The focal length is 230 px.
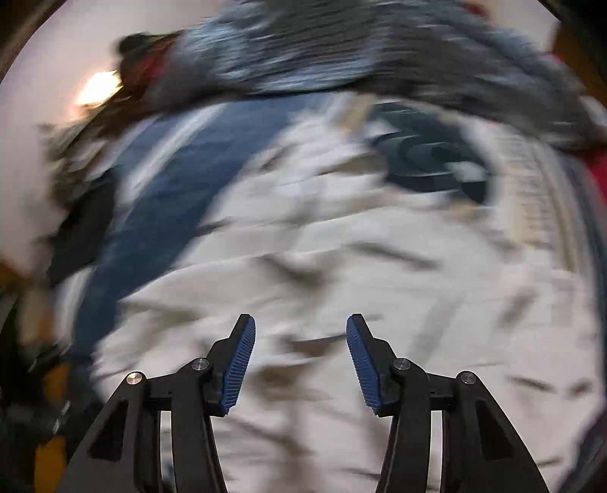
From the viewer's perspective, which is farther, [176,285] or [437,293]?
[176,285]

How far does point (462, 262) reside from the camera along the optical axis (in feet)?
0.651

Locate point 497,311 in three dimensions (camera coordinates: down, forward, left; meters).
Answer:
(0.055, 0.166, -0.191)

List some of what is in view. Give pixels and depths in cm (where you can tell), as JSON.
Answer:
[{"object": "grey checked cloth", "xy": [379, 49]}, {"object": "white garment", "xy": [342, 266], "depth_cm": 22.8}]

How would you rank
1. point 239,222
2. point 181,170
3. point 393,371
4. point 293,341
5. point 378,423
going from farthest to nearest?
point 181,170 → point 239,222 → point 293,341 → point 378,423 → point 393,371

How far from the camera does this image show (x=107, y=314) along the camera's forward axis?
277 millimetres

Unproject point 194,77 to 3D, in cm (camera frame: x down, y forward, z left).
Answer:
(-49.8, 45.5, 30.3)

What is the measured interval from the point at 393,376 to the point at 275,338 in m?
0.152

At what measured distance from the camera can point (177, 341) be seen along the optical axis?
0.227 meters

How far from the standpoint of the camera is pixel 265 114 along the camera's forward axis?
1.346ft

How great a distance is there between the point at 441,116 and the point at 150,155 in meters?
0.650

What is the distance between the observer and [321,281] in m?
0.224

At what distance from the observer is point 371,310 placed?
0.200 m

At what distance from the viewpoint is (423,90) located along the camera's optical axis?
1.033 feet

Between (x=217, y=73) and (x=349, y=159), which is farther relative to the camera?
(x=217, y=73)

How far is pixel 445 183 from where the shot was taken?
247 millimetres

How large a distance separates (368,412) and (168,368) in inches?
8.52

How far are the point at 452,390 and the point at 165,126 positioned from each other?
77.7cm
